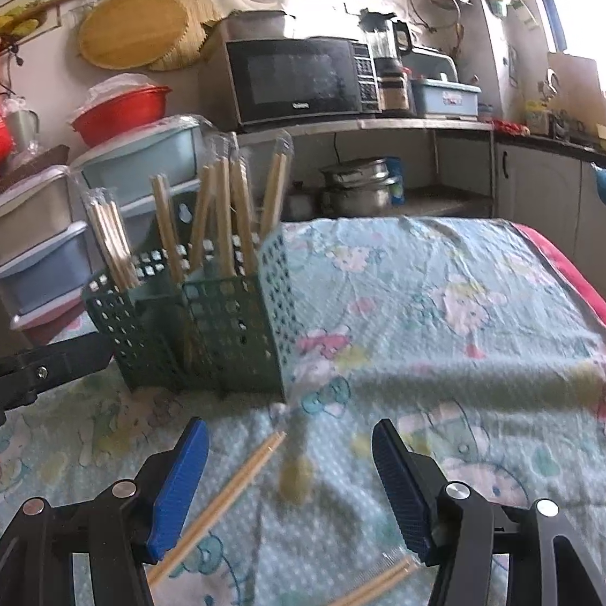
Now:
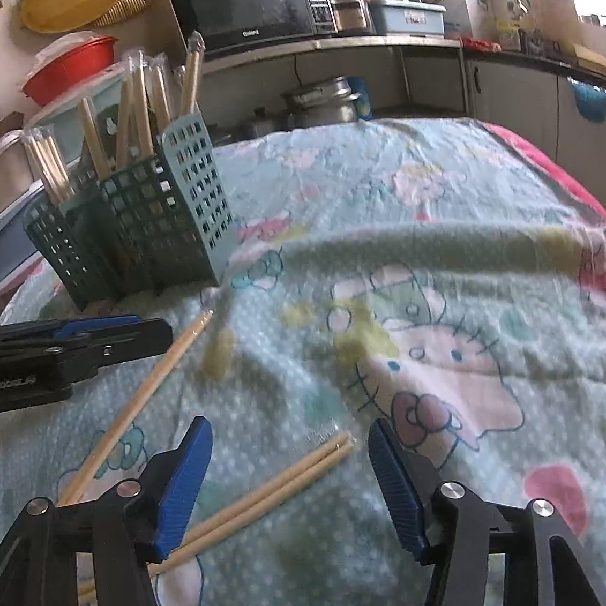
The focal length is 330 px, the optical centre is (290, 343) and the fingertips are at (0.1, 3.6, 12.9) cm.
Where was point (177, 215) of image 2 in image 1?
[258, 333]
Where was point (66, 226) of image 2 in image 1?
[133, 314]
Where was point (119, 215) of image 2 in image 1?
[195, 320]
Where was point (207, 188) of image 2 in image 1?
[283, 305]
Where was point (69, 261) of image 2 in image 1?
[126, 343]
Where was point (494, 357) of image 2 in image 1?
[525, 491]
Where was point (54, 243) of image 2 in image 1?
[114, 323]
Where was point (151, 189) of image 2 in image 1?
[235, 305]
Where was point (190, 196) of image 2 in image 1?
[273, 317]
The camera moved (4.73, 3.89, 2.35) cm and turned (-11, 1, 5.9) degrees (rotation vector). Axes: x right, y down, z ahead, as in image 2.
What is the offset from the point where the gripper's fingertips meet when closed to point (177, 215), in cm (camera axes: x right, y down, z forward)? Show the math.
Same point in image 1: (258, 333)
Lens distortion: too large to triangulate
Depth: about 20.1 cm
Right of the camera: about -7.6 cm
Down from the camera: about -8.6 cm
Offset = (right, down, depth) - fingertips = (-7.6, -8.6, 20.1) - (0.1, 3.6, 12.9) = (-7.7, -12.2, 7.2) cm
Between the fingers? no
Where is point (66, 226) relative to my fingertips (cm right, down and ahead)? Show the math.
Same point in image 1: (133, 314)
Lens distortion: too large to triangulate
Depth: about 21.1 cm
Right of the camera: about -18.3 cm
Down from the camera: about -9.5 cm
Offset = (right, down, depth) - fingertips = (-18.3, -9.5, 21.1) - (0.1, 3.6, 12.9) = (-18.4, -13.1, 8.2) cm
Between the fingers? no
